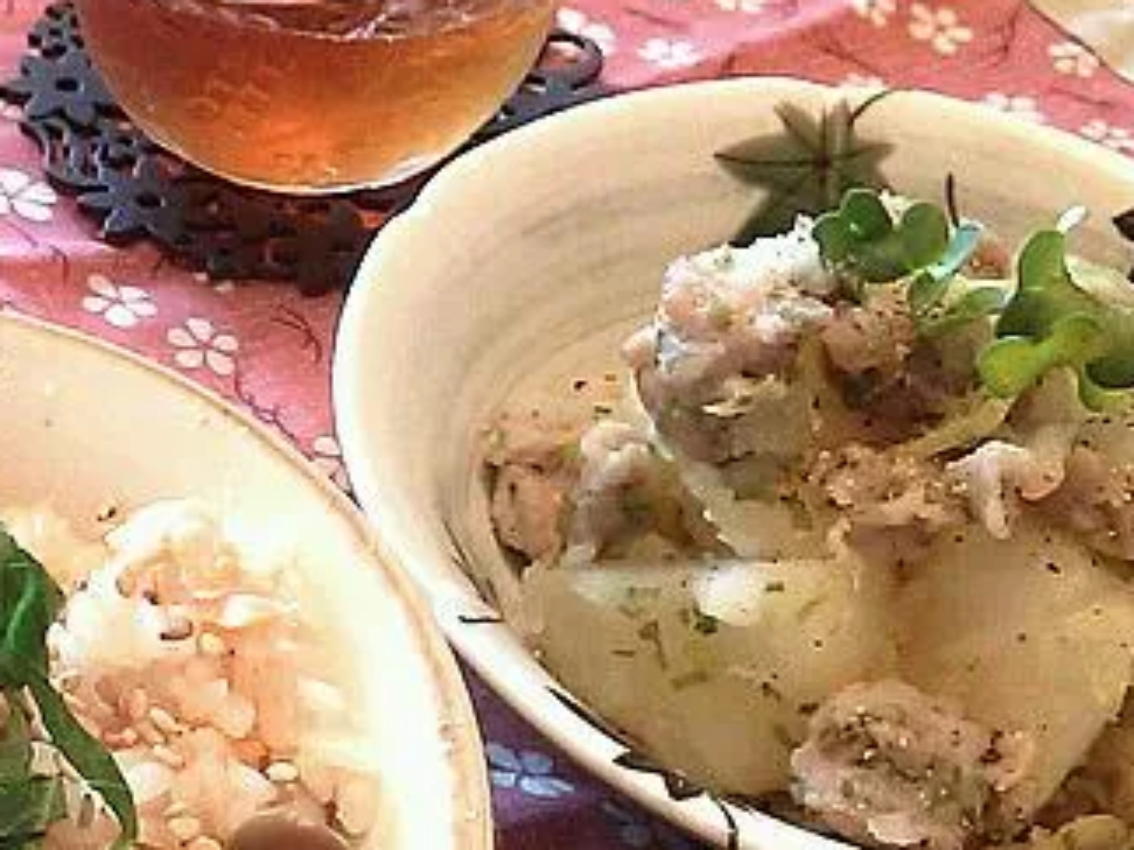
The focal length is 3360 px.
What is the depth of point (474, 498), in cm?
39.2
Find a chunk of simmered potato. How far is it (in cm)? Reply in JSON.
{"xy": [712, 655], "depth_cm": 34.9}
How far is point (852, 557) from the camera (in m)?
0.350
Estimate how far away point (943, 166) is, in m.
0.422
